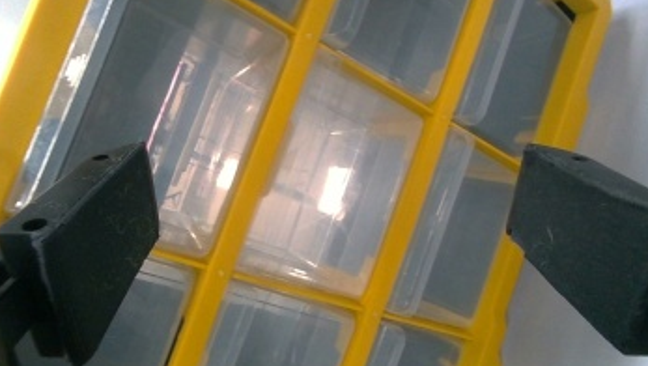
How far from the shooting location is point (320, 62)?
0.672ft

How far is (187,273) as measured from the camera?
187 millimetres

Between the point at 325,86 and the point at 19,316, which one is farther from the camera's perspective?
the point at 325,86

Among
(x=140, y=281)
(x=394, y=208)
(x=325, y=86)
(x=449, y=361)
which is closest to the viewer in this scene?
(x=140, y=281)

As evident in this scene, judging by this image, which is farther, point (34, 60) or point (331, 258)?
point (331, 258)

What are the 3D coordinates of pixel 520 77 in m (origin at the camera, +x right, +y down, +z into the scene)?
(0.129, -0.070, 0.276)

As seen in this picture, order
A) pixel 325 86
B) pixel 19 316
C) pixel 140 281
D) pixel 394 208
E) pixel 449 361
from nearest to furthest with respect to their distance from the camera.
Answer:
pixel 19 316
pixel 140 281
pixel 325 86
pixel 394 208
pixel 449 361

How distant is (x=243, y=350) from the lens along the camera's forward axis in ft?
0.655

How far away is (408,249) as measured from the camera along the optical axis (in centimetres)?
23.7

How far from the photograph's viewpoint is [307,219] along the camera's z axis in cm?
21.2

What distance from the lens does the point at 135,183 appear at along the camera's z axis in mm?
85

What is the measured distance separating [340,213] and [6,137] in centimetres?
15.2

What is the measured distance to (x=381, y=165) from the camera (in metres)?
0.232

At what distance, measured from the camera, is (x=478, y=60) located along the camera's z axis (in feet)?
0.814

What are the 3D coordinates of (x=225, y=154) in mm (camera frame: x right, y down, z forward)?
(-47, -14, 190)

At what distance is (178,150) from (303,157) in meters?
0.061

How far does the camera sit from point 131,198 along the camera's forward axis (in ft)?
0.274

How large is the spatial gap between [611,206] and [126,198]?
0.092m

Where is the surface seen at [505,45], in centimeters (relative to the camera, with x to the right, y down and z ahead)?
(10.9, -8.3, 25.2)

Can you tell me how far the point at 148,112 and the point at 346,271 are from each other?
13.1 centimetres

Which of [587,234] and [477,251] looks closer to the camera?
[587,234]

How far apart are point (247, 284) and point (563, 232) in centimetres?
14.8

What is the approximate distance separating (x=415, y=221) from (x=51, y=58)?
192mm
